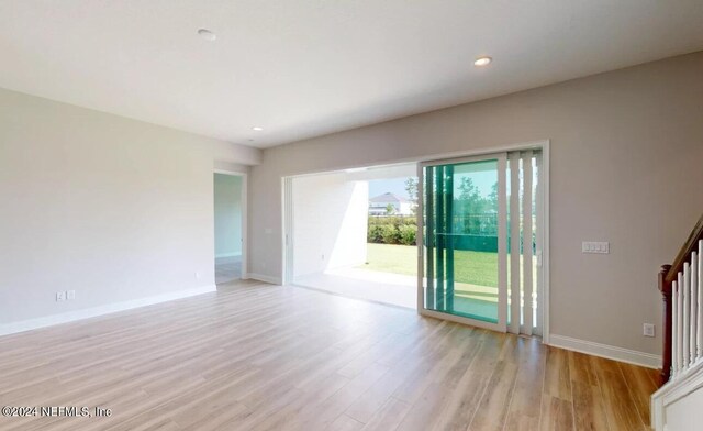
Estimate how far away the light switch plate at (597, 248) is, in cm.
299.0
